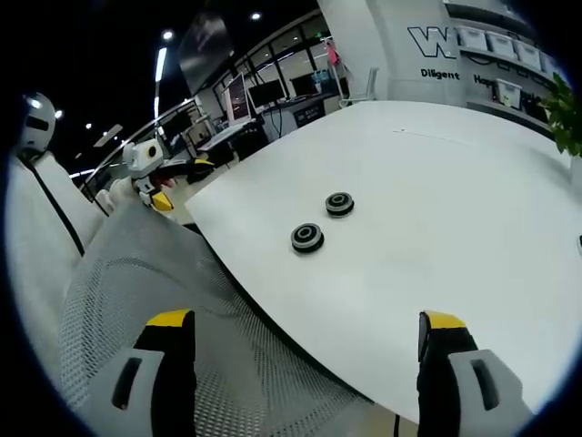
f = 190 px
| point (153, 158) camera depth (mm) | 288 |
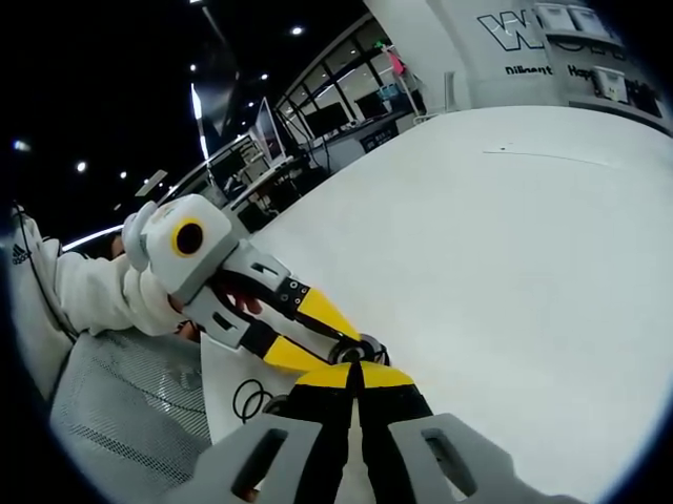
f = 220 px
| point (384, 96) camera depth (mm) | 2095 |
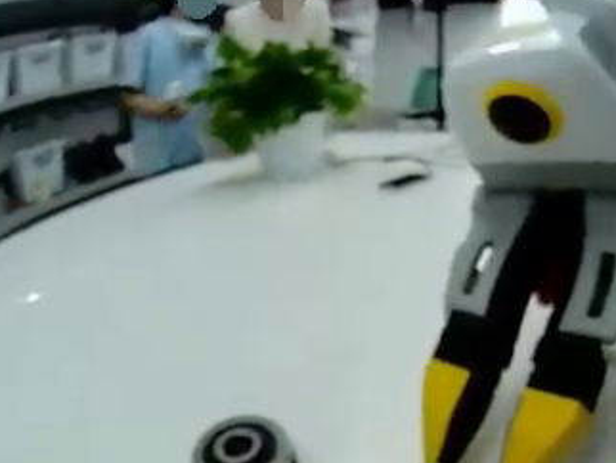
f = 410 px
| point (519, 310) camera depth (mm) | 154 |
